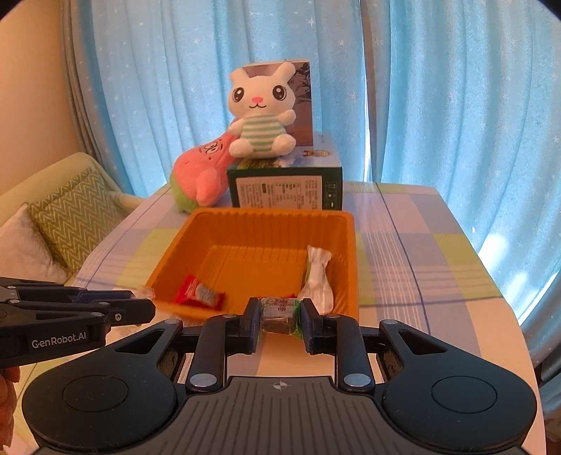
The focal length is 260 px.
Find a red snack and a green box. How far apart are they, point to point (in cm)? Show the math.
Red snack: pixel (193, 293), depth ≈ 33.2 cm
Green box: pixel (304, 179), depth ≈ 43.7 cm
Gap across the image ≈ 23.5 cm
Depth gap = 43.7 − 33.2 = 10.5 cm
Distance = √(gap across the image² + depth gap²) = √(23.5² + 10.5²) = 25.7 cm
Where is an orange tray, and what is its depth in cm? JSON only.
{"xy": [244, 253], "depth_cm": 44.5}
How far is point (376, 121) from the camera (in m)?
0.575
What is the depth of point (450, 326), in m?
0.293
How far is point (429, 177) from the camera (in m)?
0.646
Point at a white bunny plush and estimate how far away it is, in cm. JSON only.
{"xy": [262, 102], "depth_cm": 40.1}
